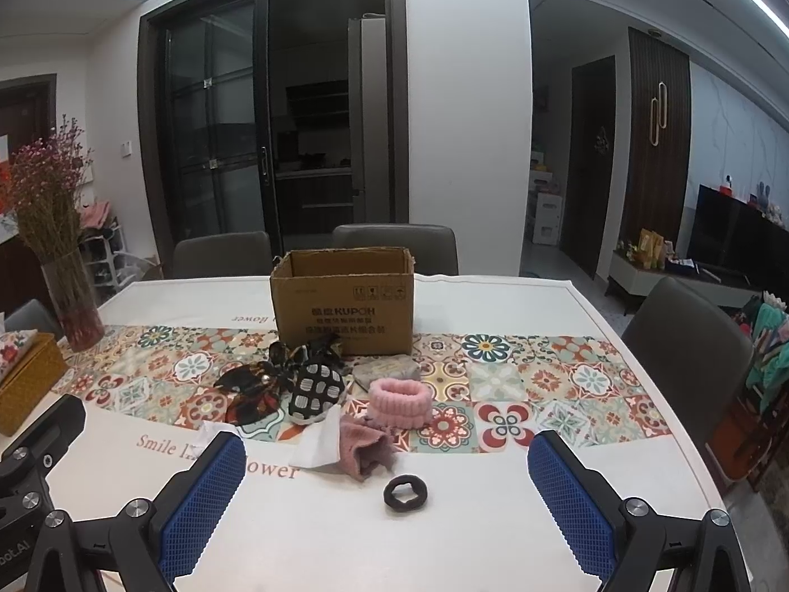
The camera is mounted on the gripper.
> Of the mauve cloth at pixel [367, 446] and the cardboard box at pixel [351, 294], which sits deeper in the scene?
cardboard box
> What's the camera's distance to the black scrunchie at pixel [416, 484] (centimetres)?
36.0
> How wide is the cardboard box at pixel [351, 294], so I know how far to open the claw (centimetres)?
22.8
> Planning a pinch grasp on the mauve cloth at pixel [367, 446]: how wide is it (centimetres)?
6.5
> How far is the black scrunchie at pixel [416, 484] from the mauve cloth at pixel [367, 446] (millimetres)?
72
